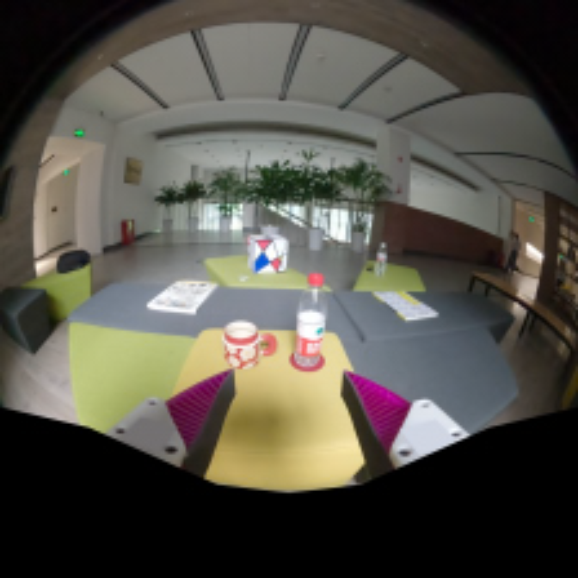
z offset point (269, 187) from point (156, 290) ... 273 centimetres
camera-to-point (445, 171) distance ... 560 centimetres
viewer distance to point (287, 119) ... 422 centimetres
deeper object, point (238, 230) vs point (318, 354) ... point (238, 230)
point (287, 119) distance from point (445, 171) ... 565 centimetres
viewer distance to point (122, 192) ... 383 centimetres
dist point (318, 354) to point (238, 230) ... 654 centimetres
